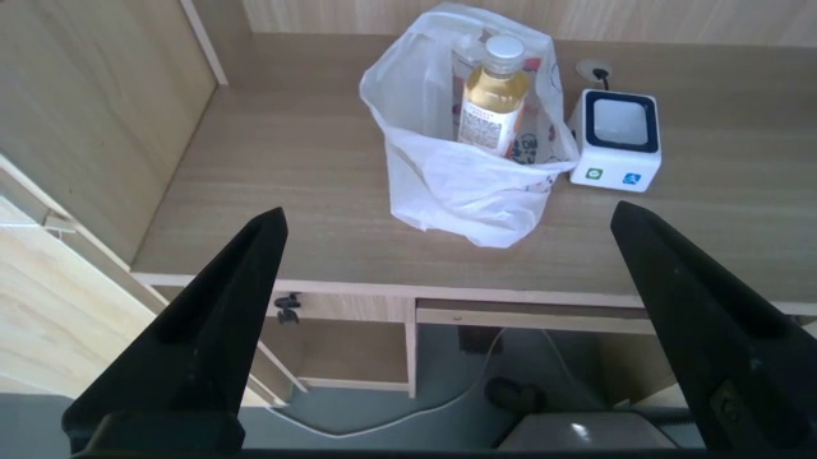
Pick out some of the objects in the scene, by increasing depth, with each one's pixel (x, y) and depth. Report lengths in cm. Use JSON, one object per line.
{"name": "bottle with yellow liquid", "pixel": [495, 92], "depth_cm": 41.0}
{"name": "white plastic bag", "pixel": [412, 91], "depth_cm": 56.4}

